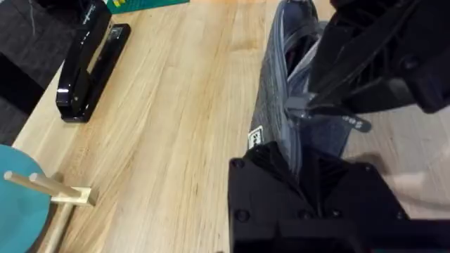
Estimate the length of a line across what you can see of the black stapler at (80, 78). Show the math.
True span ≈ 16.9 cm
Edges: (62, 119), (111, 14)
Span in pixels = √((111 − 62)² + (119 − 14)²) = 116 px
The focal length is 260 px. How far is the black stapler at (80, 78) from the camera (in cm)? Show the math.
Distance from the camera = focal length × true span ÷ span in pixels = 260 × 16.9 ÷ 116 = 37.9 cm
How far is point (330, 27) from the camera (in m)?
0.16
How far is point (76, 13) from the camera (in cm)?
210.4
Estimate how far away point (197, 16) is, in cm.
41.2
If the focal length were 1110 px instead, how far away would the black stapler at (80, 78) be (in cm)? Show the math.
Distance from the camera = focal length × true span ÷ span in pixels = 1110 × 16.9 ÷ 116 = 161.7 cm
